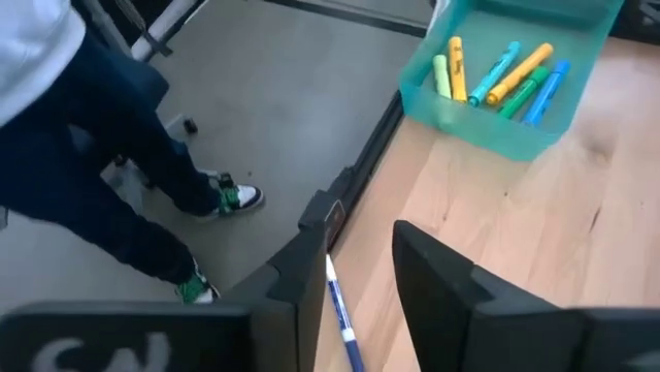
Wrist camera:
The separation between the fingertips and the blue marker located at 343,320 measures 10 inches.
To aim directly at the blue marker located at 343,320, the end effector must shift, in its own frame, down.
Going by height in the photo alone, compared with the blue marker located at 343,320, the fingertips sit higher.
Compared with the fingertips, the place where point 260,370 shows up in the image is lower.
